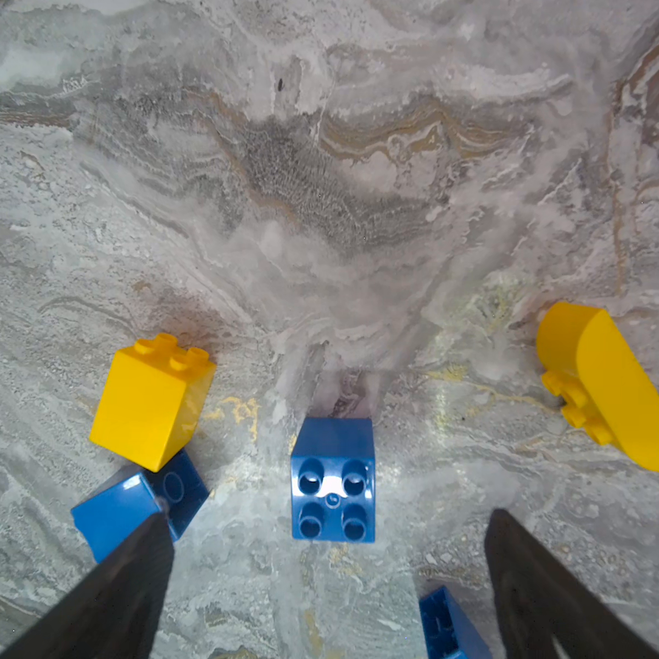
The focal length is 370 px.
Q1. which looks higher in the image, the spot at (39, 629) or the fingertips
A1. The fingertips.

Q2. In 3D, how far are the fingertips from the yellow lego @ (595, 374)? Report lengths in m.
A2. 0.109

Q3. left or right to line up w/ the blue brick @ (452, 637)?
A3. right

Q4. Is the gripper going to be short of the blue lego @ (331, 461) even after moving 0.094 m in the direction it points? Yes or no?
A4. No.

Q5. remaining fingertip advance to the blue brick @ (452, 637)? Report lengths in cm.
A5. 2.1

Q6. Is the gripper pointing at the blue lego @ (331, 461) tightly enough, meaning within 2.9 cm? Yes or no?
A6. Yes.

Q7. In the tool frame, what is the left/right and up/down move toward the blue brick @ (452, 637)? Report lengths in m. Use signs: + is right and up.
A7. [0.055, -0.094]

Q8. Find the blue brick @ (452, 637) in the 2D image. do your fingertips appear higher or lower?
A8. Higher.

